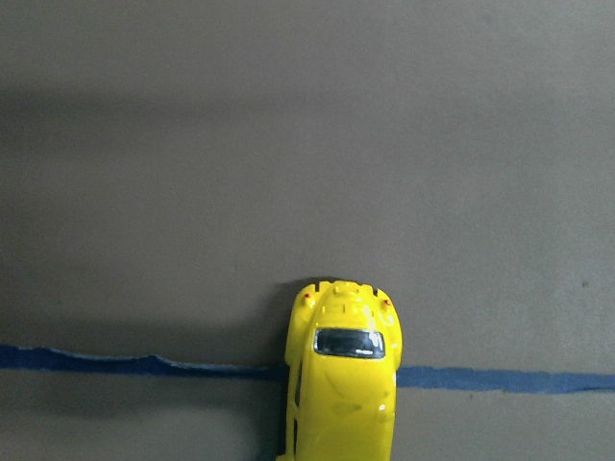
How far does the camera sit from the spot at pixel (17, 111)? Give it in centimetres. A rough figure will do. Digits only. 20
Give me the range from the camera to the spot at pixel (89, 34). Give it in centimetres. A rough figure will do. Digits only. 20
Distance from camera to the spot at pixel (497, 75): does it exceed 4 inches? yes
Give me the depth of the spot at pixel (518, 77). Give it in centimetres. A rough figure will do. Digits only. 20
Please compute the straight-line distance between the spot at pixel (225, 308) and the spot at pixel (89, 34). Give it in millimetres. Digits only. 137
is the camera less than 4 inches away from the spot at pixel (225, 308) no
